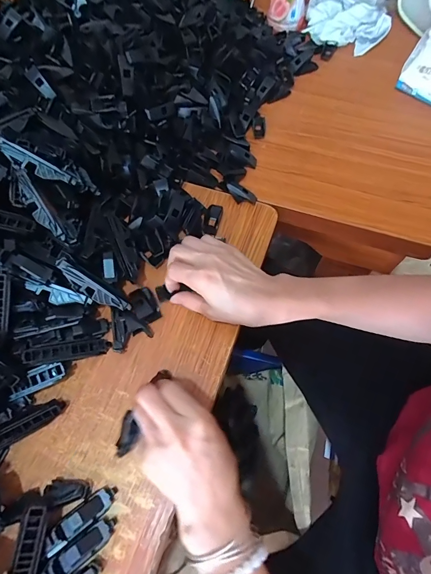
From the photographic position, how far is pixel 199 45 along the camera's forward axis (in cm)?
44.9

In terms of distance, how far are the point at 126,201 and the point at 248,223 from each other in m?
0.155

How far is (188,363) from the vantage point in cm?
34.2

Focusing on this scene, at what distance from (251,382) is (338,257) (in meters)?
0.353

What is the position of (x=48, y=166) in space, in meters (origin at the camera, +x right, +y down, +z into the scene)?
(-0.176, -0.127, 0.351)

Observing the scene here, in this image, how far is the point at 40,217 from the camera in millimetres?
345

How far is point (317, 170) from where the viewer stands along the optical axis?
1.459 feet

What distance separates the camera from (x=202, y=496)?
0.827 ft

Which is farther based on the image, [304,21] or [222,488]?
[304,21]

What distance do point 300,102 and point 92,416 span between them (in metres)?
0.503

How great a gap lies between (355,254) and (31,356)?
0.430m

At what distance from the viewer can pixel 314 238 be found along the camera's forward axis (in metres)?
0.491

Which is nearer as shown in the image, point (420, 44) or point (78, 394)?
point (78, 394)

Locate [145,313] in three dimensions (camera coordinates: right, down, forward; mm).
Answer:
(-73, 28, 346)

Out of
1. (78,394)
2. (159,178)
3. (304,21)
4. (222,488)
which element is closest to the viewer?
(222,488)

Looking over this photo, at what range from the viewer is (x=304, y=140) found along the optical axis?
0.470m

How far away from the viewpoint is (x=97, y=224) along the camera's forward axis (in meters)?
0.363

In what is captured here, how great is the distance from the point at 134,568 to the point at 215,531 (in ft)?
0.278

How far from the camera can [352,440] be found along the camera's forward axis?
46.2 centimetres

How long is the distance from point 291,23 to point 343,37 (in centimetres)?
8.9

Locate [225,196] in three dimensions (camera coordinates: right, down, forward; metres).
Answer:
(0.013, -0.116, 0.429)

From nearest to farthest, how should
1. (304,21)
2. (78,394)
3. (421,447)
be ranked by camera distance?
1. (421,447)
2. (78,394)
3. (304,21)

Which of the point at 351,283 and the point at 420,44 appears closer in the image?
the point at 351,283
